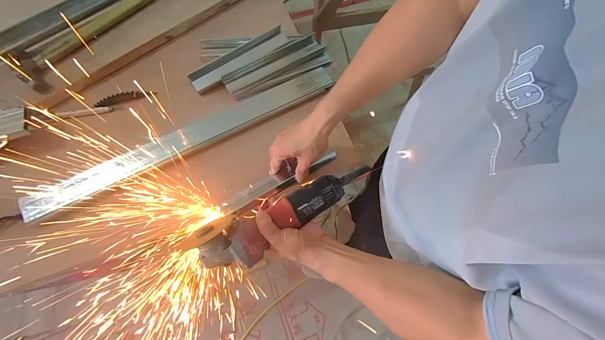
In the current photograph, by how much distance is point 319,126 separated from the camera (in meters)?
0.418

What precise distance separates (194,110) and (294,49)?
25.6 centimetres

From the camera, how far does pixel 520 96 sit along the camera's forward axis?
203mm

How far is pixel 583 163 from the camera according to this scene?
0.517 feet

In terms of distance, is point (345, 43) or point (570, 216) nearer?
point (570, 216)

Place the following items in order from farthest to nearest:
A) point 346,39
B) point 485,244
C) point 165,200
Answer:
point 346,39 → point 165,200 → point 485,244

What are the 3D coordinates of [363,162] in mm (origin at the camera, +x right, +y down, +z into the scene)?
(312, -41, 1422)

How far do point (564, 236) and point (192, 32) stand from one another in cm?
71.3

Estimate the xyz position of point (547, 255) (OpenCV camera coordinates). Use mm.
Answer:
(151, 53, 170)

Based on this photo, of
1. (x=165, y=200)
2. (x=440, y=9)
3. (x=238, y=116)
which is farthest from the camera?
(x=238, y=116)

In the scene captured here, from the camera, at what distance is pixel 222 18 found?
659mm

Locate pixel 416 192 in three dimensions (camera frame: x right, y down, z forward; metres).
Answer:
(0.140, 0.028, 0.340)

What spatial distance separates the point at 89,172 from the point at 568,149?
63.8 centimetres

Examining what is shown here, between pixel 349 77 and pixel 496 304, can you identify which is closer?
pixel 496 304

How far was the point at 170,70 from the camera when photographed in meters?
0.599

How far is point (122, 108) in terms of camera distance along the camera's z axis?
56.4 cm

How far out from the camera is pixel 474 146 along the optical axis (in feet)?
0.817

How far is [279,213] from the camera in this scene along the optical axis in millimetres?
464

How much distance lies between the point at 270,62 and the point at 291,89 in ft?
0.263

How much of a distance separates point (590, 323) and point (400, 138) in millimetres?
258

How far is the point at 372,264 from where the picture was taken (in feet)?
1.276

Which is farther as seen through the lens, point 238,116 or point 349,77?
point 238,116

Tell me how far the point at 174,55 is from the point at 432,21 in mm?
523
